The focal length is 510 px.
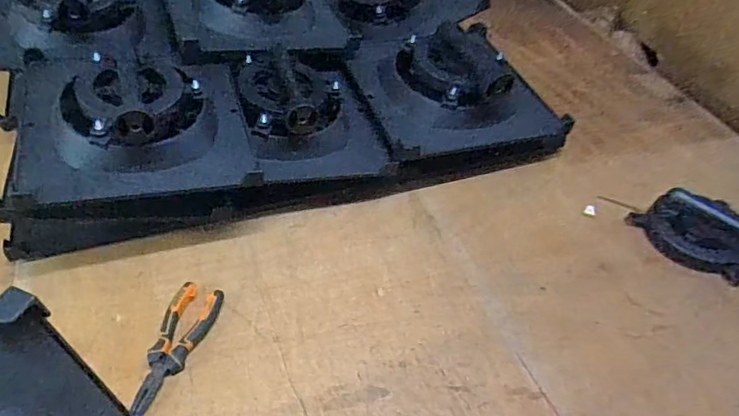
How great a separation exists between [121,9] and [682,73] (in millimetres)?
1082

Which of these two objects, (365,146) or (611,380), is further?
(365,146)

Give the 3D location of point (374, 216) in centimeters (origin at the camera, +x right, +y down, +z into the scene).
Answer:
(0.3, 1.5, 79.2)

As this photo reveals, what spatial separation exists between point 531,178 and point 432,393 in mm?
419

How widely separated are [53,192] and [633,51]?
1.189 metres

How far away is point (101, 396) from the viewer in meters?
0.406

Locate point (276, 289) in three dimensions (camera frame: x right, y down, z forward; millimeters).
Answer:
(-131, 112, 689)

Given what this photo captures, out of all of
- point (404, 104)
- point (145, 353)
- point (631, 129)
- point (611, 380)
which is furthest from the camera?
point (631, 129)

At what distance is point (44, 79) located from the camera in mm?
654

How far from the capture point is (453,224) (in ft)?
2.640

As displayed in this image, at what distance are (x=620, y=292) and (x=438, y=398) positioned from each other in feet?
1.036

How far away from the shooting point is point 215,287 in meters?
0.681

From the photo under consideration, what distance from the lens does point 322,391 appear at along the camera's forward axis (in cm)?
60.1

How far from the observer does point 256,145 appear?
71.3cm

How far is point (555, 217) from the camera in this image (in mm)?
836

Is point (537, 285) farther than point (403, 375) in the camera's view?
Yes

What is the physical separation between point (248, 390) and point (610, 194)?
0.646 meters

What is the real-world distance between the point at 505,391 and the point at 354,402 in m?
0.181

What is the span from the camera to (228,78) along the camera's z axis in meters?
0.766

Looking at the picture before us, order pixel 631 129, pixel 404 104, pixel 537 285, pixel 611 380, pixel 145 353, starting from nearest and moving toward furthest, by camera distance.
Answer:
pixel 145 353, pixel 611 380, pixel 537 285, pixel 404 104, pixel 631 129

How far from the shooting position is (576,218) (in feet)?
2.748

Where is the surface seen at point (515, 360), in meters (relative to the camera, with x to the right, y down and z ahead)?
(0.177, 0.191, 0.657)

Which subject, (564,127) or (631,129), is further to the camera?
(631,129)
